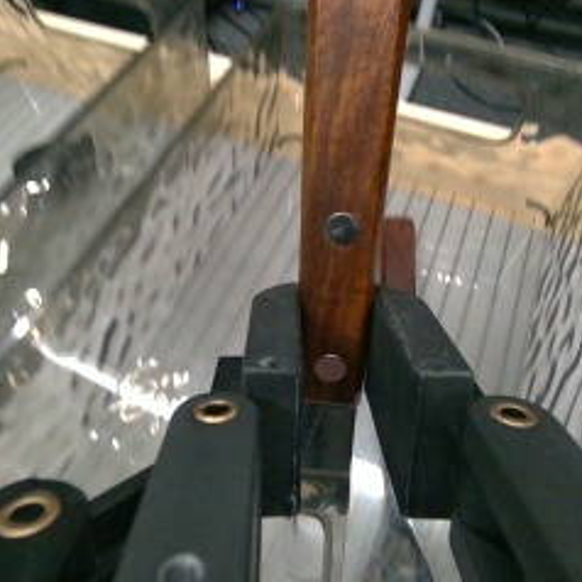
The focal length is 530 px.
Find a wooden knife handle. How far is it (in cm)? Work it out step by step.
Position in the image: (358, 23)
Edges: (303, 196), (382, 200)
Apparent size = √((382 − 303)² + (200 − 196)²) = 79 px
Real size ≈ 1.2 cm
Distance from the camera = focal length × real size / apparent size = 530 × 1.2 / 79 = 8.1 cm
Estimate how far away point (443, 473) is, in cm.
7.5
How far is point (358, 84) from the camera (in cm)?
7.9
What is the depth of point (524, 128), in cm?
24.3
